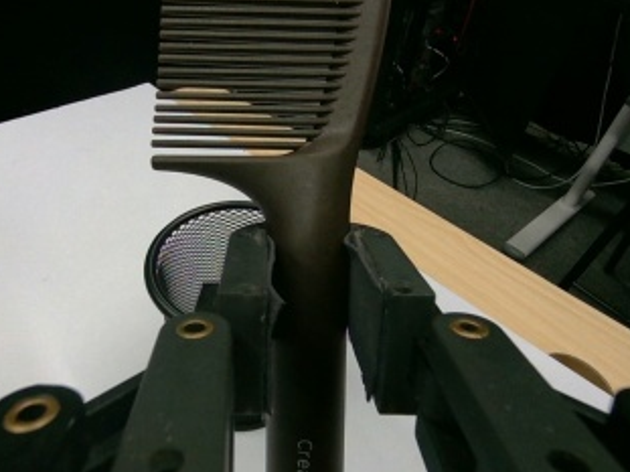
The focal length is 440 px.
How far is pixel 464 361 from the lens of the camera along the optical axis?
0.062m

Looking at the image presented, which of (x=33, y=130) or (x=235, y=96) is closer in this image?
(x=235, y=96)

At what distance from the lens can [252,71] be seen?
0.081 meters

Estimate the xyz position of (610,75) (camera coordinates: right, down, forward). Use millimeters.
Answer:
(889, -485, 1419)

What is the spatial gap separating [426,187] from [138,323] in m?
1.380

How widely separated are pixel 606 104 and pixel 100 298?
5.345 feet

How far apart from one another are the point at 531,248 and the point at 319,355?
139.3cm

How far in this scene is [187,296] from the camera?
226 mm

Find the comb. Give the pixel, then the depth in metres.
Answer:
(288, 114), 0.083 metres

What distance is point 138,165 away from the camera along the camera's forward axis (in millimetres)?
421

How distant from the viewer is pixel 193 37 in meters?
0.079

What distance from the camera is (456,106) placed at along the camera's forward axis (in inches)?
77.57

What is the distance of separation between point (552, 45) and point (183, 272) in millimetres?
1456

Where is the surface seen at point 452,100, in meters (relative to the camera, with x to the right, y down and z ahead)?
(0.580, -0.579, 1.936)

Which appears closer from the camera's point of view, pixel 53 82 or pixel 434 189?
pixel 53 82

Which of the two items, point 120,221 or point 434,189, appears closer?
point 120,221

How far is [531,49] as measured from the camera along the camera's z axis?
4.695ft

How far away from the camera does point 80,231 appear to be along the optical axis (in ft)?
1.135
